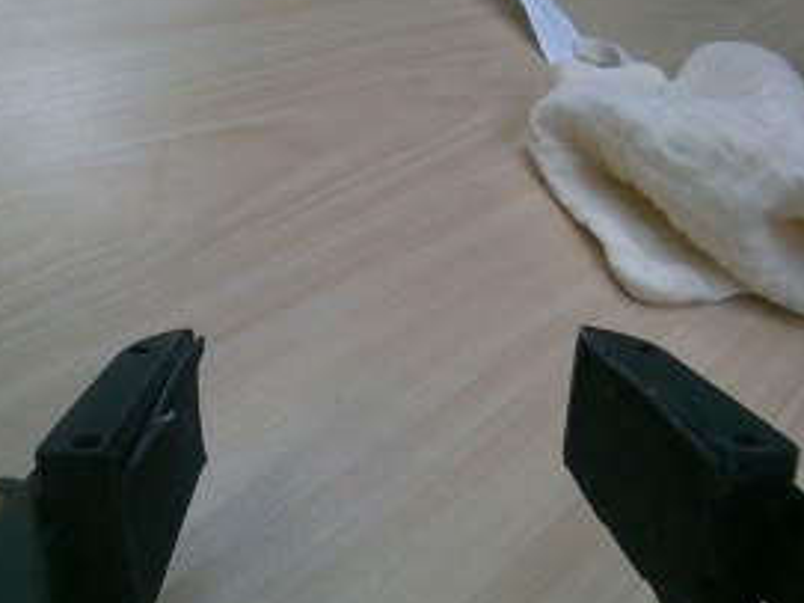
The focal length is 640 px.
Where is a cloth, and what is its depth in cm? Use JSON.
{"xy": [737, 194], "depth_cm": 20.6}
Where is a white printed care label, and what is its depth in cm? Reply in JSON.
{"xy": [556, 34], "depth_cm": 31.2}
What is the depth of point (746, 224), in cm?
20.9
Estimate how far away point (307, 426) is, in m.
0.155
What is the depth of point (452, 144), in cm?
23.9
